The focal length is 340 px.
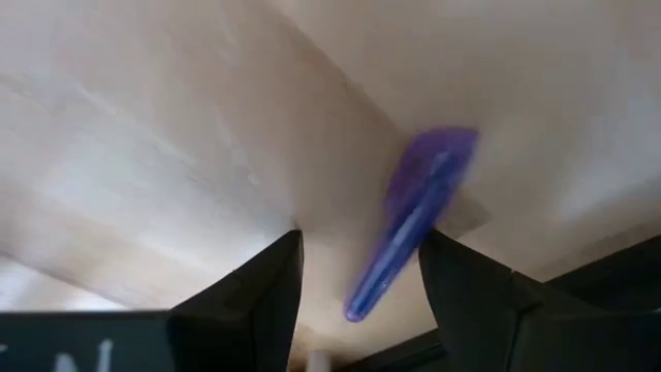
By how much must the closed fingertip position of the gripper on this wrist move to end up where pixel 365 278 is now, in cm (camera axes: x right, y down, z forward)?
(0.1, 1.3, 1.1)

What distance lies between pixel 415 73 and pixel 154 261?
11.0 cm

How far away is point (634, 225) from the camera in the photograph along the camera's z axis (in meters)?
0.101

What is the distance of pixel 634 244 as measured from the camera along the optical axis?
106 millimetres

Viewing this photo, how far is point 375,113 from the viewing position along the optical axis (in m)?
0.081

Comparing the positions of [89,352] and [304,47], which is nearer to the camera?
[89,352]

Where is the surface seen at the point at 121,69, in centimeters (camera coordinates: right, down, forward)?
(-4.9, -2.8, 7.6)

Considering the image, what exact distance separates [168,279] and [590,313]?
130 millimetres

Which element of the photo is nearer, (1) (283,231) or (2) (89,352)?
(2) (89,352)

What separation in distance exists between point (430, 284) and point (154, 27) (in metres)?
0.094

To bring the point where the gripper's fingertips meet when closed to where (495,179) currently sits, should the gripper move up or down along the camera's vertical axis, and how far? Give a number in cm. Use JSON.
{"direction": "up", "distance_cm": 2.2}

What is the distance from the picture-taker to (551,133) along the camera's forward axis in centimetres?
8.3

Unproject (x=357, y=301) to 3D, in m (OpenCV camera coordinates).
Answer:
(0.009, 0.042, 0.125)

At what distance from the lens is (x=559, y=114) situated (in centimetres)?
8.0

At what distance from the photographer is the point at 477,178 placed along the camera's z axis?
9.2 centimetres

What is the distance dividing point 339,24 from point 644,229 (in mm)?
111

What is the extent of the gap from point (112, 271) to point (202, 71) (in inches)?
3.71

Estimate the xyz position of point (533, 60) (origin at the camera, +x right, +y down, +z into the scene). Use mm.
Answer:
(44, -28, 72)

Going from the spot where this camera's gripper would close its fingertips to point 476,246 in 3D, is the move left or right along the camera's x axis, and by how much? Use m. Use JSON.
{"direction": "right", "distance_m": 0.037}

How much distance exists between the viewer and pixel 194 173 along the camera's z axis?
9.4 centimetres

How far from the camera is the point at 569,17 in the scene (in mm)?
67

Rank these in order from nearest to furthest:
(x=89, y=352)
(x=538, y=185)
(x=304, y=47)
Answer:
(x=89, y=352), (x=304, y=47), (x=538, y=185)

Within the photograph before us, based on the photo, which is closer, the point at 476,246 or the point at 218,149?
the point at 218,149

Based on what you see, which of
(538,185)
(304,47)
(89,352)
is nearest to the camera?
(89,352)

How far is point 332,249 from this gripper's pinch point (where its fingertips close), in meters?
0.011

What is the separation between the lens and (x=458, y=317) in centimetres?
8.1
